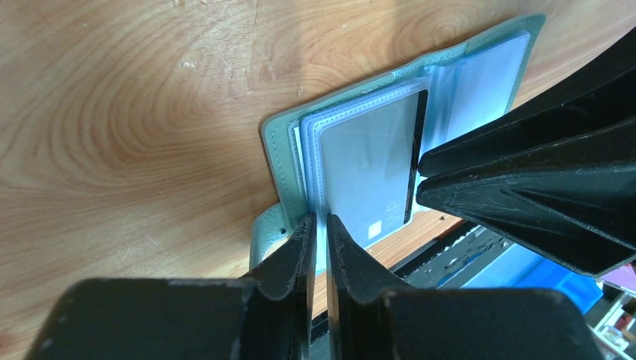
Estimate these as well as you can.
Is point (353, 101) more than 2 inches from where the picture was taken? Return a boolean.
True
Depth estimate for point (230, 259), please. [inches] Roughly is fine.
Point (230, 259) sits about 6 inches away.
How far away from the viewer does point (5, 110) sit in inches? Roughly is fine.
I'd say 3 inches.
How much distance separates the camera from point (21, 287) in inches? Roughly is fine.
Looks like 4 inches.
